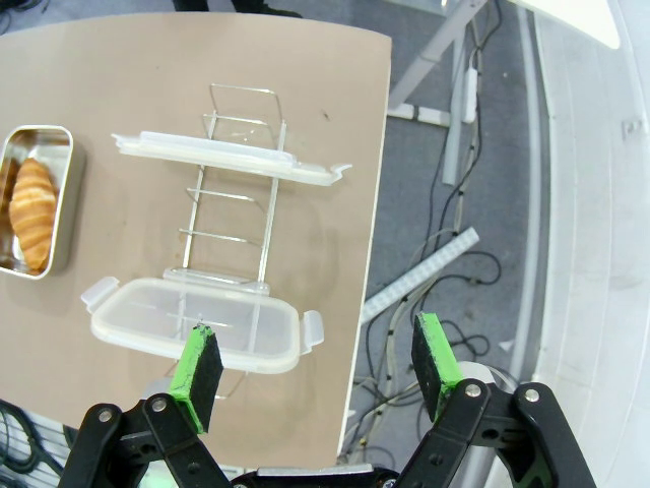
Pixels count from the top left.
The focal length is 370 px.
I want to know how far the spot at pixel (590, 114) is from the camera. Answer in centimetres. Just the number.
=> 109.9
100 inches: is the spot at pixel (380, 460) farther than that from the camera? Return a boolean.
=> False
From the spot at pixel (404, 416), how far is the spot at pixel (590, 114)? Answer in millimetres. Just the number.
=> 1378
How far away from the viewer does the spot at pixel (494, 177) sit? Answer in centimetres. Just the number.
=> 139.5
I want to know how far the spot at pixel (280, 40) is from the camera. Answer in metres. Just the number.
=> 0.445
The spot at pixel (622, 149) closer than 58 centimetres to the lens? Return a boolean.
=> False
